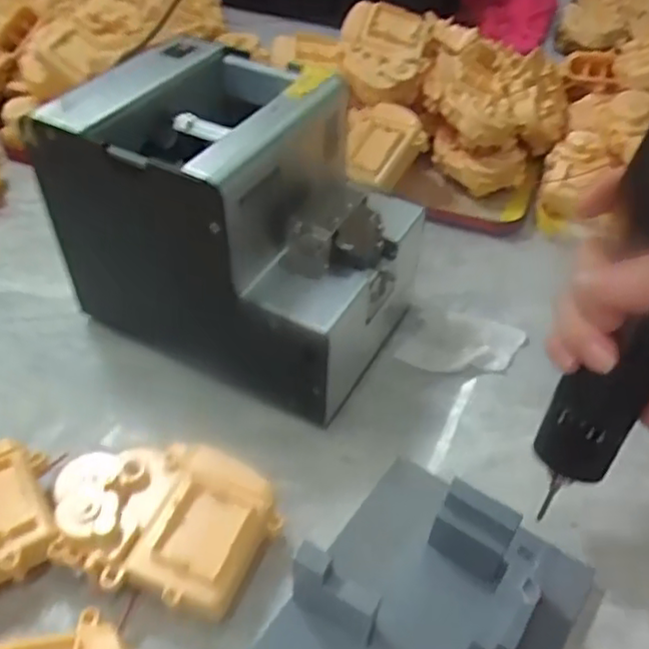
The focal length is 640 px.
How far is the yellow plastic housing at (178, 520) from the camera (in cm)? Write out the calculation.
Edges: (55, 522), (281, 522)
Actual span: about 10.8 cm
Span in the image = 281 - 55 = 226 px
Distance from the camera = focal length * actual span / span in the image = 640 * 10.8 / 226 = 30.6 cm
